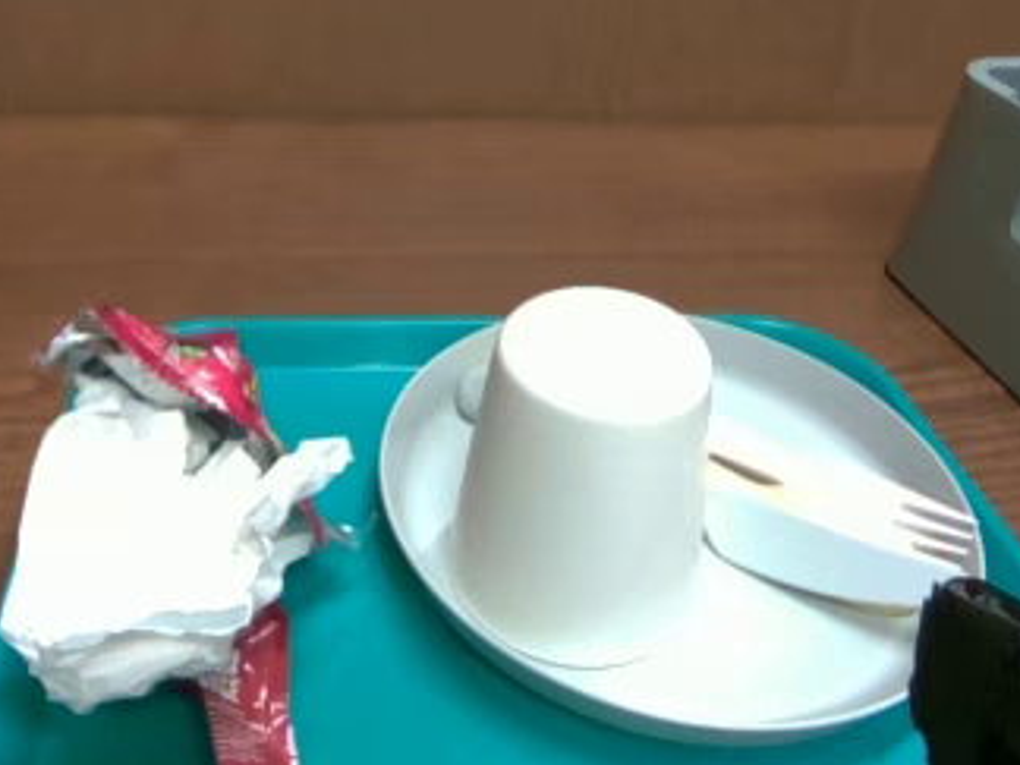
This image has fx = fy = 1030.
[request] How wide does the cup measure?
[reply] Just about 2.4 inches.
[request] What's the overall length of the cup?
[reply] around 3.8 inches
